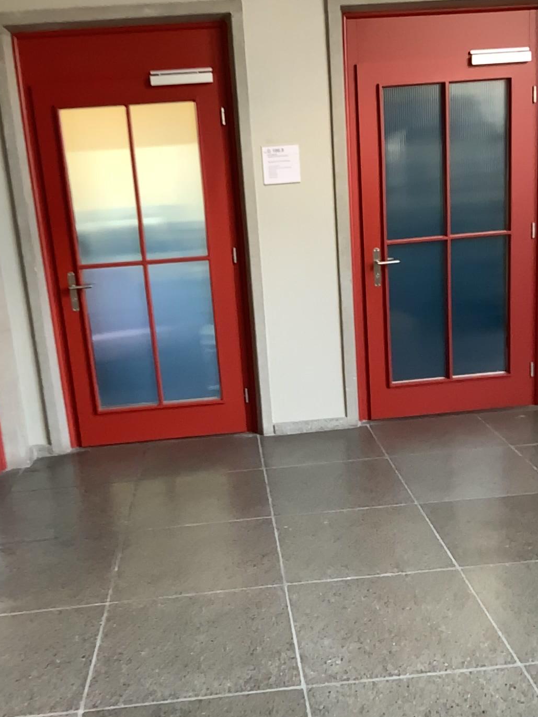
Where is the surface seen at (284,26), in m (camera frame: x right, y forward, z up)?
(0.09, 4.70, 1.82)

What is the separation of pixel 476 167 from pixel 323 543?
256 cm

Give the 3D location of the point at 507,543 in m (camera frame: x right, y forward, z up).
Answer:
(0.99, 3.45, -0.77)

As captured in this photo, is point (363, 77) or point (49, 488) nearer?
point (49, 488)

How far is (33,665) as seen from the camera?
9.25 ft

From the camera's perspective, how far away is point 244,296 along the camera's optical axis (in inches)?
196

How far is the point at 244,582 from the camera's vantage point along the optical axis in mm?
3269

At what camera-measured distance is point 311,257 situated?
4.96 meters

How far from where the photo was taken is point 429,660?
2.65 meters

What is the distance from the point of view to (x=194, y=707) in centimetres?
250

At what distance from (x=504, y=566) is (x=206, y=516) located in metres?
1.41

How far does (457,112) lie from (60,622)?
3.53 metres

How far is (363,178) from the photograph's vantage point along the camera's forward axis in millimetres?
4965

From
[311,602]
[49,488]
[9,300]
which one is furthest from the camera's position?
[9,300]

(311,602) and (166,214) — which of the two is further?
(166,214)

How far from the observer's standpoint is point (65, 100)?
477cm

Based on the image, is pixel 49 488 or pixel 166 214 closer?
pixel 49 488

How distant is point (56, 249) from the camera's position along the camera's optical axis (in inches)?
194

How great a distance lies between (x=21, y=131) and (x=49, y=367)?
1.34 metres

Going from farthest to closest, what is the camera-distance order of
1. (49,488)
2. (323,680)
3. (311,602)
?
(49,488) > (311,602) > (323,680)

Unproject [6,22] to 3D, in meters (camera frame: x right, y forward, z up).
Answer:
(-1.41, 4.62, 1.80)

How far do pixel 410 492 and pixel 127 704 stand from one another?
1931 millimetres

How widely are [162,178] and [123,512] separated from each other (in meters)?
1.97
